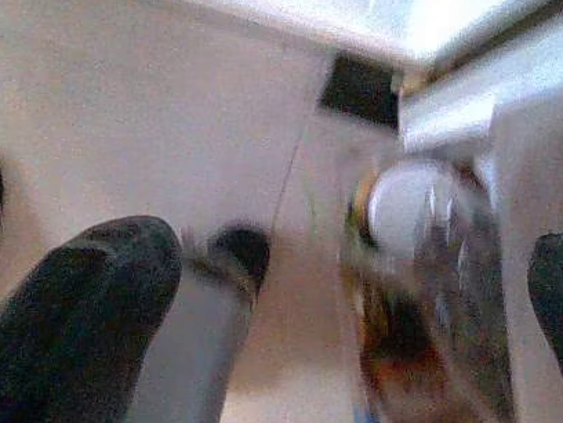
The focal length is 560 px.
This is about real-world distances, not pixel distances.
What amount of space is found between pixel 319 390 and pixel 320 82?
0.364m

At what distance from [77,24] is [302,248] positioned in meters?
0.359

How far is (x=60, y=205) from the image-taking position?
2.113 ft

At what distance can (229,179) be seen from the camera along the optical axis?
649 mm

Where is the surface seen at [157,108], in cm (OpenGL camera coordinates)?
(-14.0, 11.7, -64.0)

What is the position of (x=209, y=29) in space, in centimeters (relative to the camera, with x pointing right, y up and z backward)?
(-8.2, 20.6, -63.5)

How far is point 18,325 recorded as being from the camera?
0.217 feet

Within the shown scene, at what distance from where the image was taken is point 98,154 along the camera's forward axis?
25.27 inches

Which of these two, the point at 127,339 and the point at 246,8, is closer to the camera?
the point at 127,339

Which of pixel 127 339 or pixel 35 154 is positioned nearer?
pixel 127 339

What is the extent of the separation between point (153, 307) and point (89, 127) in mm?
592

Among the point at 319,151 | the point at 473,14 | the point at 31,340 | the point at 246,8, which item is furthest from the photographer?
the point at 319,151

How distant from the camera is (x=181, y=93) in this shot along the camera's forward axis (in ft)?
2.098

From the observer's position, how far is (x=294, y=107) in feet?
2.116

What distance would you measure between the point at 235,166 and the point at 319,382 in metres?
0.275

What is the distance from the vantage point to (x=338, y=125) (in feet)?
2.118

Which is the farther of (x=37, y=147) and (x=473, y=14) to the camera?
(x=37, y=147)

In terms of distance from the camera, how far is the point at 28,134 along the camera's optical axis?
63.9 centimetres

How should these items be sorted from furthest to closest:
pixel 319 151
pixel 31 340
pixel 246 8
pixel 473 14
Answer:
pixel 319 151
pixel 246 8
pixel 473 14
pixel 31 340

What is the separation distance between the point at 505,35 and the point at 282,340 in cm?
43.0

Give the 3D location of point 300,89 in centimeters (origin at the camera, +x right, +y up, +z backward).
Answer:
(2.2, 14.1, -64.4)

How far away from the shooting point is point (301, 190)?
652 millimetres

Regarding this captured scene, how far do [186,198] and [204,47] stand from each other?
0.566 feet
